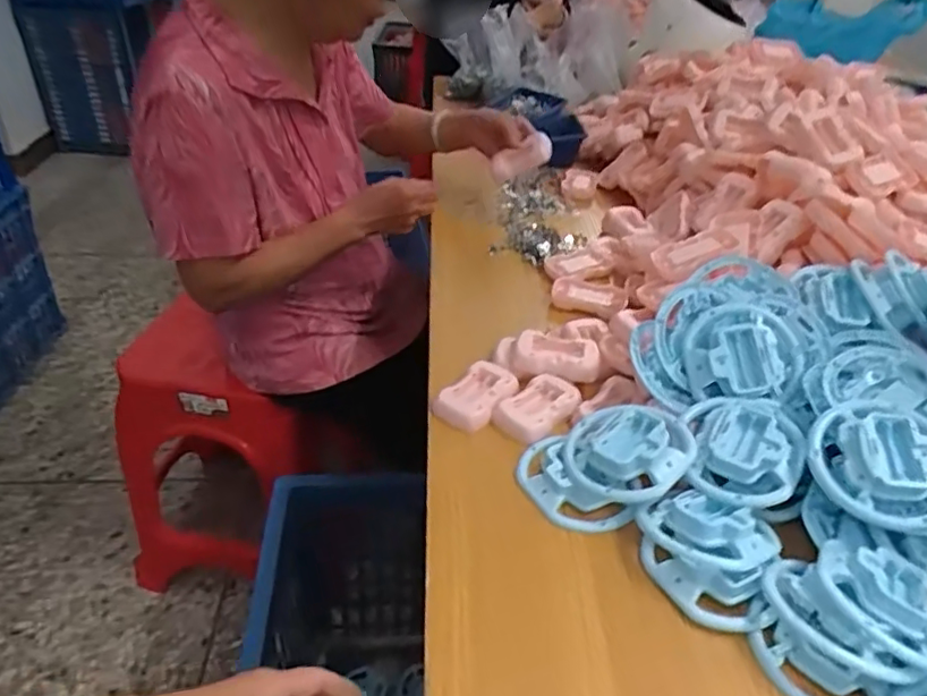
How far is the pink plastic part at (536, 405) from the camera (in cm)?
61.5
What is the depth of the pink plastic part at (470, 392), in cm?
61.8
